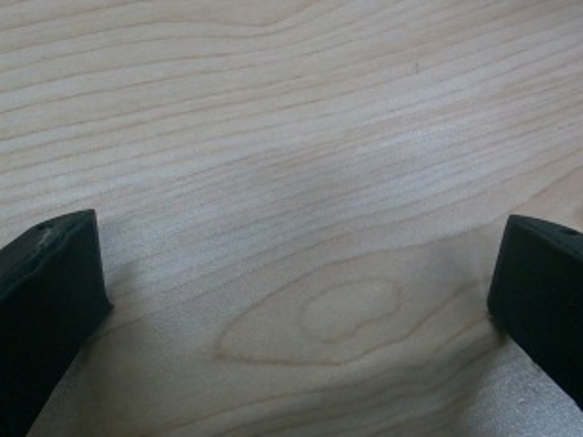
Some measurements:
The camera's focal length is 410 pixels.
[request] How far away does point 397,151 sit from the point where this was shot, in mm? Digits only.
[reply] 117
[request] From point 532,405, how far is point 198,31, in mm? Digits only.
[reply] 135
[request] At what distance from the camera does point 536,396 appear, in mm? Digits only.
[reply] 93
[request] Could you check which is nearer to the camera, point 532,405 or point 247,73?
[reply] point 532,405
[request] Estimate the real-world distance between point 536,396 and point 397,151. [mm] Digits only.
[reply] 66
